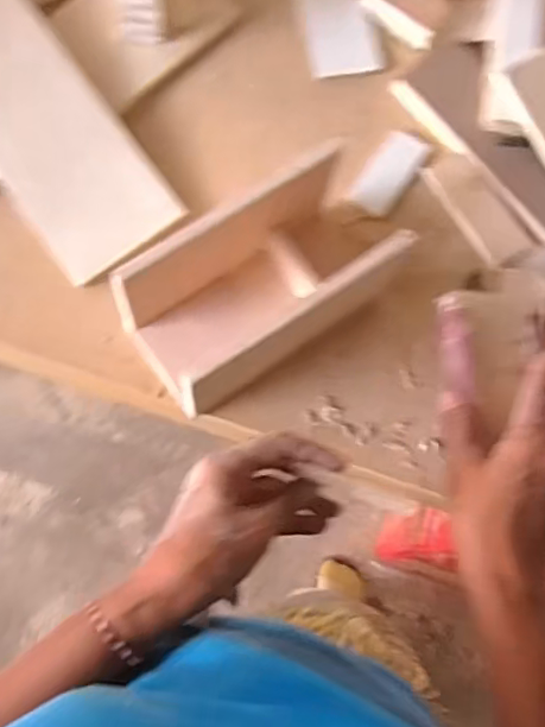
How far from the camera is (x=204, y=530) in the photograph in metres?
0.34

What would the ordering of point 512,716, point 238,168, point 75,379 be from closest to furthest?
point 512,716
point 75,379
point 238,168

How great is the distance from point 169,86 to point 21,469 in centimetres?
87.2

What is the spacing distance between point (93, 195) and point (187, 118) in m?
0.10

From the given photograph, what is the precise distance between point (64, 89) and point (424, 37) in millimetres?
289

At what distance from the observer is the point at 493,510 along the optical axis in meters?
0.37

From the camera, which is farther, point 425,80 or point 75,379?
point 425,80

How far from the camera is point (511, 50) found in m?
0.58

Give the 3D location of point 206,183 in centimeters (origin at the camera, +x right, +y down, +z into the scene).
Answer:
(-5.3, -13.4, 53.6)

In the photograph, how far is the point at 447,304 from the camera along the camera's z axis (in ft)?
1.47

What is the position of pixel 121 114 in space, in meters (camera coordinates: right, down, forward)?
(-0.119, -0.190, 0.546)

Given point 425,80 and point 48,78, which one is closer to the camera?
point 48,78

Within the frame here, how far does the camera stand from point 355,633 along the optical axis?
0.61 metres

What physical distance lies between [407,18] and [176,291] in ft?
0.98

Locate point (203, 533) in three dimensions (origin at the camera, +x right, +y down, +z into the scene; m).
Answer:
(-0.035, 0.087, 0.334)

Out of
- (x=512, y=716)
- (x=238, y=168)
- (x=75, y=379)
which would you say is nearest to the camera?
(x=512, y=716)

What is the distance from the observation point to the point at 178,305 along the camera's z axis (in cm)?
51.2

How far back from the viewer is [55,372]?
1.625ft

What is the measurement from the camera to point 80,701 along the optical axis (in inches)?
10.11

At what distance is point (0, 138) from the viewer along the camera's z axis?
522 millimetres

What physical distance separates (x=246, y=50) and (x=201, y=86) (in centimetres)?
5.1

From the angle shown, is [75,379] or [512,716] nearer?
[512,716]

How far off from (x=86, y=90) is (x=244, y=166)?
0.433 ft
